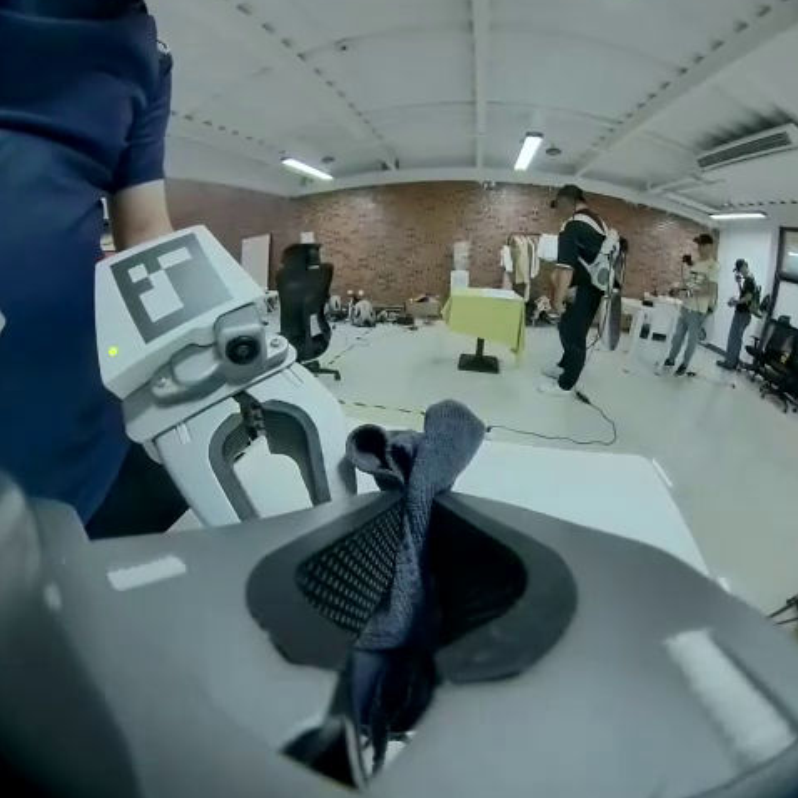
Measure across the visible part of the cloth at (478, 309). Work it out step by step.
Real size ≈ 64.9 cm
Opposite edges: (449, 298), (522, 326)
Apparent size = √((522 - 449)² + (326 - 298)²) = 78 px
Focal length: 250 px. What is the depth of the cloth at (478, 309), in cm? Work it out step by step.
Distance from the camera = focal length · real size / apparent size = 250 · 64.9 / 78 = 208.0 cm
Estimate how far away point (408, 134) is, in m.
2.798
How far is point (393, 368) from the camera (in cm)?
250.5
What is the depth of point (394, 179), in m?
3.921
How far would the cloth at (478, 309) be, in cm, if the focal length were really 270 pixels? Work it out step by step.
Distance from the camera = focal length · real size / apparent size = 270 · 64.9 / 78 = 224.7 cm
